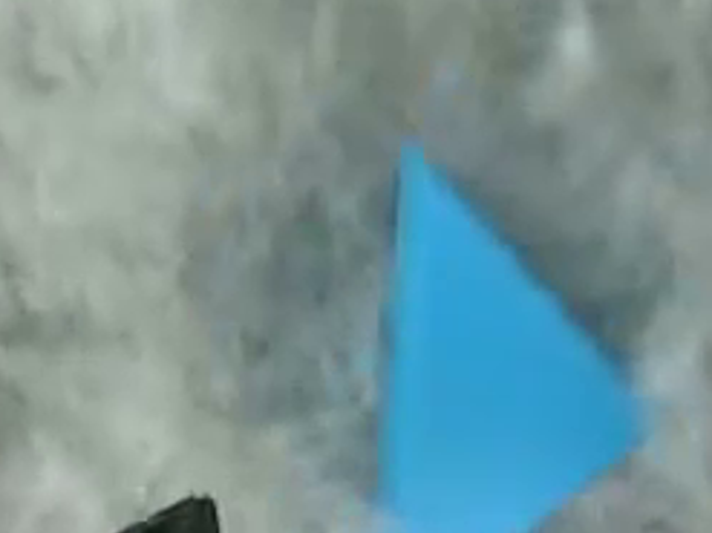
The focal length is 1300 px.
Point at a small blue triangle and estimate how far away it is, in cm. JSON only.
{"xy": [505, 410], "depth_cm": 11.7}
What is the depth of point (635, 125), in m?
0.109
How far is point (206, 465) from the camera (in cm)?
12.5
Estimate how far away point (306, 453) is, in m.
0.124
